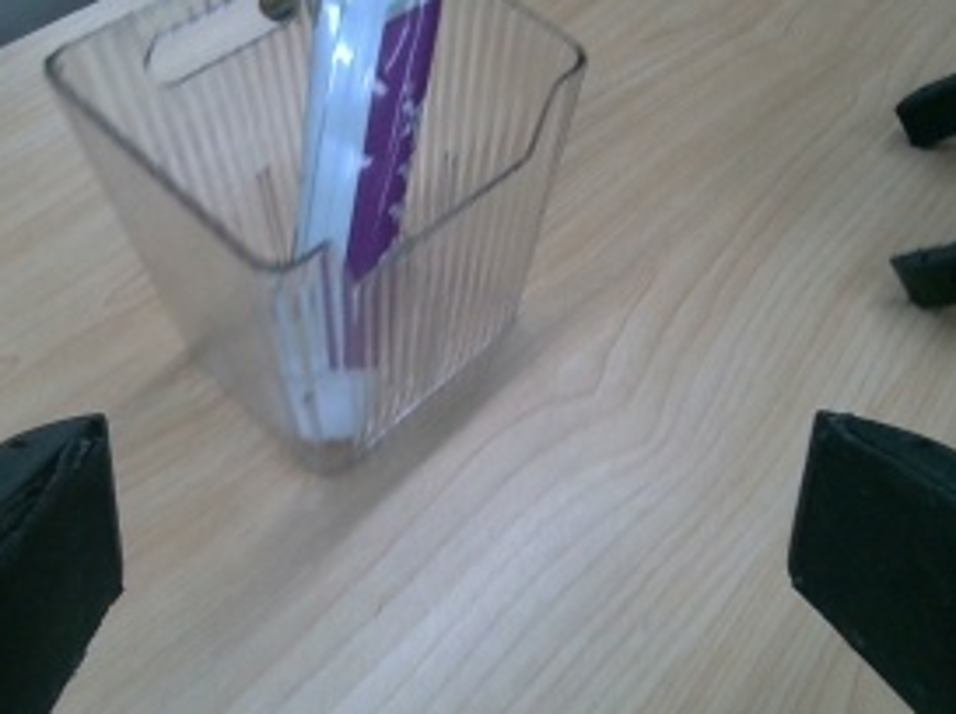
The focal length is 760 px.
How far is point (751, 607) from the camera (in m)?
0.221
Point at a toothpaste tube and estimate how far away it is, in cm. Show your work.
Position in the image: (379, 15)
Opposite edges: (303, 200), (400, 215)
Span in the image = √((400 − 303)² + (215 − 200)²) = 98 px
Physical span ≈ 2.8 cm
Depth = focal length × physical span / span in the image = 760 × 2.8 / 98 = 21.7 cm
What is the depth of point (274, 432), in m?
0.247
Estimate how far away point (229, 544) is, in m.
0.236
